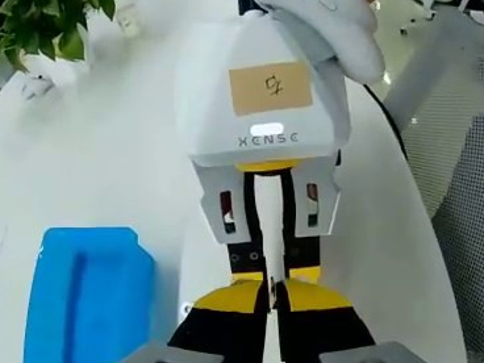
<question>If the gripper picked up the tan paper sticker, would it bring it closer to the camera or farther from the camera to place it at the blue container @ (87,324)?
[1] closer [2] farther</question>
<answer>2</answer>
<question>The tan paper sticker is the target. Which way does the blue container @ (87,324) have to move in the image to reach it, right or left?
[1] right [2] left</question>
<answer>1</answer>
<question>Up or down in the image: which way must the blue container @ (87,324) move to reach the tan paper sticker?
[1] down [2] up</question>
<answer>2</answer>
